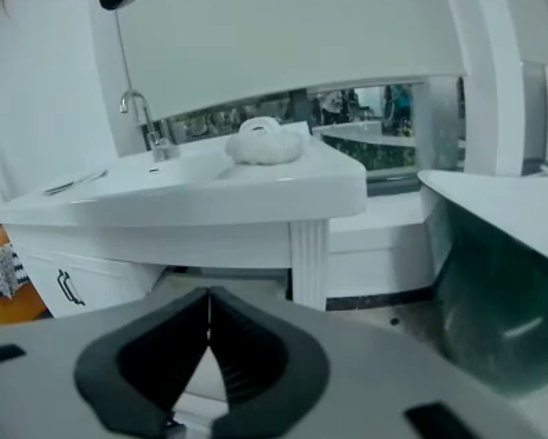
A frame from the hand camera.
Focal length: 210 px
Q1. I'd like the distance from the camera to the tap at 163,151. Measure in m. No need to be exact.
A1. 0.61

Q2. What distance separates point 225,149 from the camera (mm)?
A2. 443

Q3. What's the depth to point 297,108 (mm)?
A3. 784

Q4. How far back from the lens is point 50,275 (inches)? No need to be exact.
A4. 16

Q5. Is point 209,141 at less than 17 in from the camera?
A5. nope

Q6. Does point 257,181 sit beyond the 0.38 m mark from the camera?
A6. nope

